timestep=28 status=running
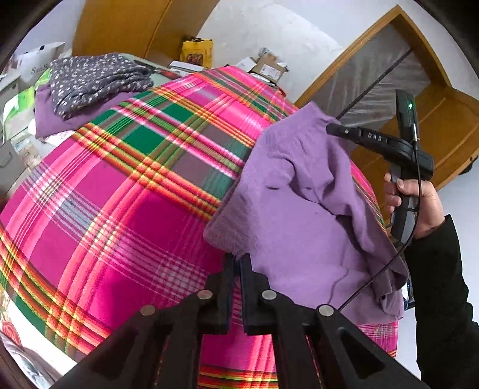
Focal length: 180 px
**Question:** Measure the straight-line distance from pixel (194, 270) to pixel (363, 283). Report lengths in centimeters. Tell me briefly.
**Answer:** ~24.7 cm

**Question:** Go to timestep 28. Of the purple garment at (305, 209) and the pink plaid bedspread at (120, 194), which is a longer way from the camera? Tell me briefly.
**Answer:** Farther: the purple garment

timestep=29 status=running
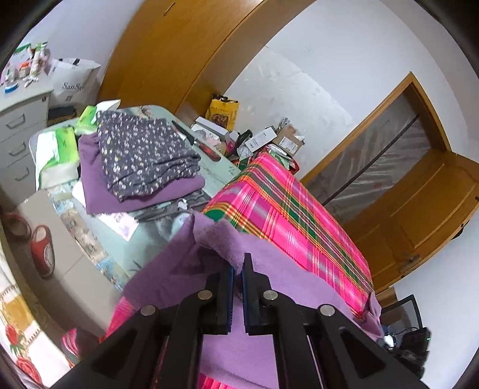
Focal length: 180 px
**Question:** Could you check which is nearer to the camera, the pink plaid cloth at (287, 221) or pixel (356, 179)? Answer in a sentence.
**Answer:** The pink plaid cloth at (287, 221) is nearer.

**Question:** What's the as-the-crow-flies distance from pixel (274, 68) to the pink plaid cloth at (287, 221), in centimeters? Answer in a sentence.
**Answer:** My estimate is 128.4 cm.

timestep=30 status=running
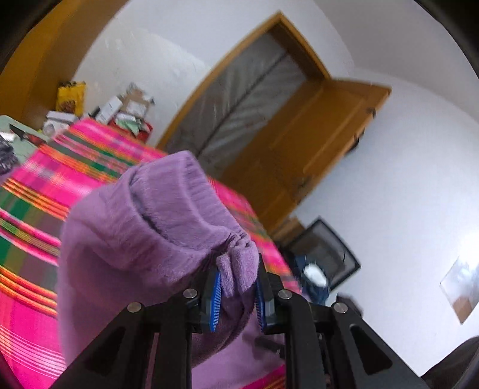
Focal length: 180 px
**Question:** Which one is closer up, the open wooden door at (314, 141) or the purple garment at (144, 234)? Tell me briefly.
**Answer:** Closer: the purple garment

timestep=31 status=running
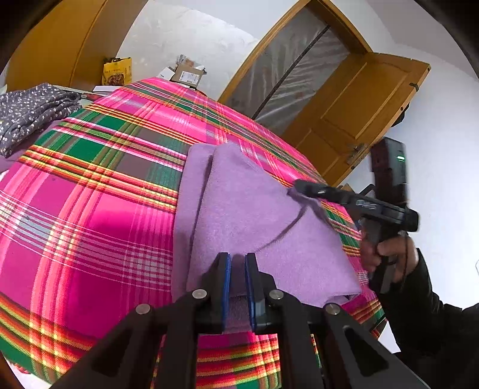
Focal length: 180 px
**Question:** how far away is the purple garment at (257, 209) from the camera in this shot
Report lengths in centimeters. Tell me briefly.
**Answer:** About 18.8 cm.

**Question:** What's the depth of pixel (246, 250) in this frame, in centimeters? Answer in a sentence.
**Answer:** That's 14.8 cm.

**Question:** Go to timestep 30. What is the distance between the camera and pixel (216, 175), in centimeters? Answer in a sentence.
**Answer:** It's roughly 202.6 cm from the lens.

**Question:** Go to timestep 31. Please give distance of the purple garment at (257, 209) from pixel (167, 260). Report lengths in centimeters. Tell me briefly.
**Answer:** Roughly 10.3 cm in a straight line.

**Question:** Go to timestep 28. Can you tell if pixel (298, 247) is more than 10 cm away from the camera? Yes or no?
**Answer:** yes

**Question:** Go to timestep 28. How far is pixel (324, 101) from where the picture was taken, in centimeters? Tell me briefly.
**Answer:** Roughly 134.2 cm from the viewpoint.

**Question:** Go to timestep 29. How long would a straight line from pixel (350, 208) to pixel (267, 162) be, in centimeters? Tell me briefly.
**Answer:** roughly 162.0 cm

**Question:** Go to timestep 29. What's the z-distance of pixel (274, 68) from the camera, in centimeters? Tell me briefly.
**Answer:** About 106.1 cm.

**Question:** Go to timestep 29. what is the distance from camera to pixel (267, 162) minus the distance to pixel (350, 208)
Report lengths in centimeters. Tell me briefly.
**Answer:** -114.9 cm, approximately.

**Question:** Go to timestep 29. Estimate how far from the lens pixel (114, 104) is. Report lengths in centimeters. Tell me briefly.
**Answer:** Depth: 29.9 cm.

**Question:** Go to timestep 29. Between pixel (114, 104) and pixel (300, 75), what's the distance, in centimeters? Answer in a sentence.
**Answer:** My estimate is 130.4 cm.

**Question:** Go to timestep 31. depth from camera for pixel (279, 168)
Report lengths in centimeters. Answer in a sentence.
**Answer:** It's roughly 42.5 cm from the lens.

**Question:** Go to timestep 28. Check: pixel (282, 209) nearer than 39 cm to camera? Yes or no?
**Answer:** yes

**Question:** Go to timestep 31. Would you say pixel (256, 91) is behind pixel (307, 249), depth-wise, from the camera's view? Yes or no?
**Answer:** yes

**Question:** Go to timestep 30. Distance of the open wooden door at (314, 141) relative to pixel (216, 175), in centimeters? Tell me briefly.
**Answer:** Straight line: 117.3 cm.

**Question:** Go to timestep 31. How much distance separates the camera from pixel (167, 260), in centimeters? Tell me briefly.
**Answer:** Looks like 12.4 cm.

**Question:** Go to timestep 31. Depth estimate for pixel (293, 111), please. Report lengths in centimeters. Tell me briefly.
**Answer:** Depth: 169.4 cm.

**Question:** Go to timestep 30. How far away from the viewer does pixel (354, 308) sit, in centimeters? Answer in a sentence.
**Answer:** I'd estimate 18.4 cm.

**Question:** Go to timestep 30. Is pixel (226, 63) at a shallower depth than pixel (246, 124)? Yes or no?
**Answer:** yes

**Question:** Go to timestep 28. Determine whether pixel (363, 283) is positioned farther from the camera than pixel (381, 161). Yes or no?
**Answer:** no

